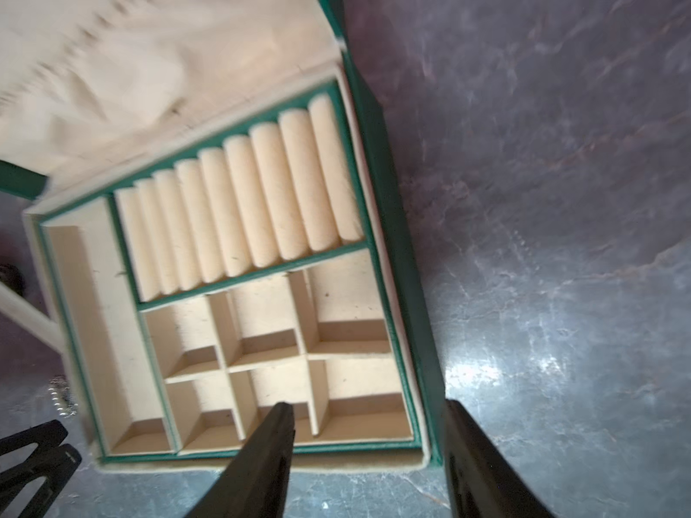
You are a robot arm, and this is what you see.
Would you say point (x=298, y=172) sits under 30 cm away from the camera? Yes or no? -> Yes.
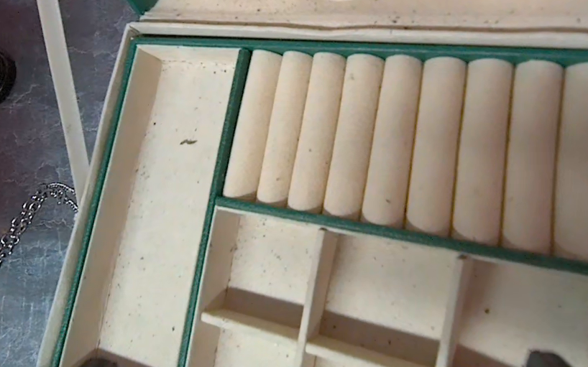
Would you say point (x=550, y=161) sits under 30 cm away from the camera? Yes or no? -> Yes.
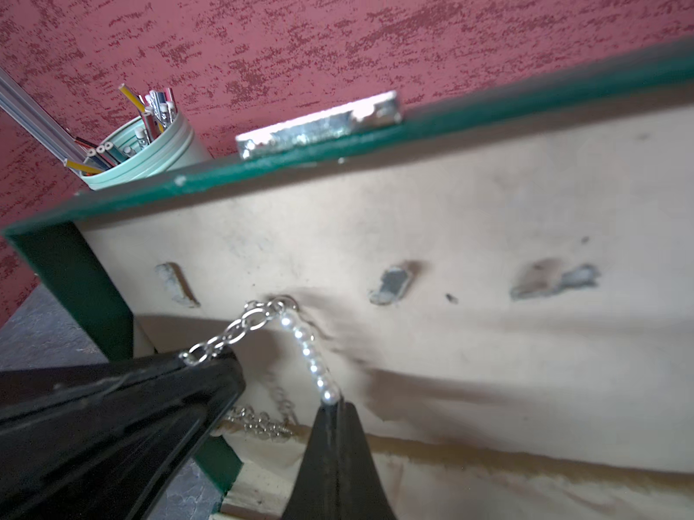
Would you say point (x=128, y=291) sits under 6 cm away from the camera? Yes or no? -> No.
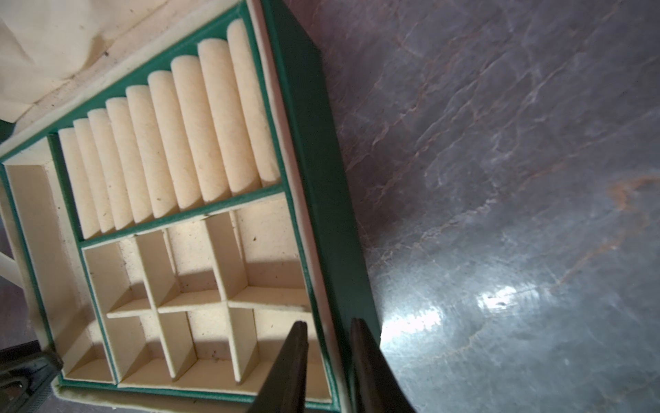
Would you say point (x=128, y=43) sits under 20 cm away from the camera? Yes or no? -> Yes.
